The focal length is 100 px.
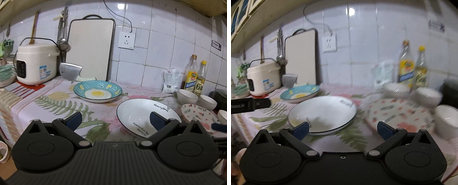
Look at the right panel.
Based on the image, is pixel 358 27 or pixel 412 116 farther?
pixel 358 27

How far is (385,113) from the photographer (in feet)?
0.990

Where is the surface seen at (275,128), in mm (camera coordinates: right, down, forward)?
(-206, 93, 269)

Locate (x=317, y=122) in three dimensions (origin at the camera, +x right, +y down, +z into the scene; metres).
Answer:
(-0.073, 0.067, 0.295)

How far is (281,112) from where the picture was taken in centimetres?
36.3

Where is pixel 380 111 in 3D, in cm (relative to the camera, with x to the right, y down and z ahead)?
(11.6, 3.8, 31.2)

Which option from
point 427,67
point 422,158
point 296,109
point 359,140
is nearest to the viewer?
point 422,158

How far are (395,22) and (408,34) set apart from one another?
9.6cm

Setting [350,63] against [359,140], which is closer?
[359,140]

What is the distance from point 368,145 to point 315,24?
0.670 metres

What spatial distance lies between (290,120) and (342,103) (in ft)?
0.576

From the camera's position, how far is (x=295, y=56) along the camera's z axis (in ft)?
1.997

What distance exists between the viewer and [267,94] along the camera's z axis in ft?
1.922

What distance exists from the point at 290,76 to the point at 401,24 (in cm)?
74.3

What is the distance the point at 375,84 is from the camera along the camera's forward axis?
514 mm

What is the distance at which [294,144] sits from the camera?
2.49 inches

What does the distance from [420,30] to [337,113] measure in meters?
0.582

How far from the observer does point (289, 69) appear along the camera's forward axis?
0.648 metres

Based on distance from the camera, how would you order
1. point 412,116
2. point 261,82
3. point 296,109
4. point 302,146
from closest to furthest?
point 302,146 → point 412,116 → point 296,109 → point 261,82

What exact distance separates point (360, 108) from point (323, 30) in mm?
495

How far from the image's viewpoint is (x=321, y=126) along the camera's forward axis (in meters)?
0.275

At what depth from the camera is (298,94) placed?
516mm
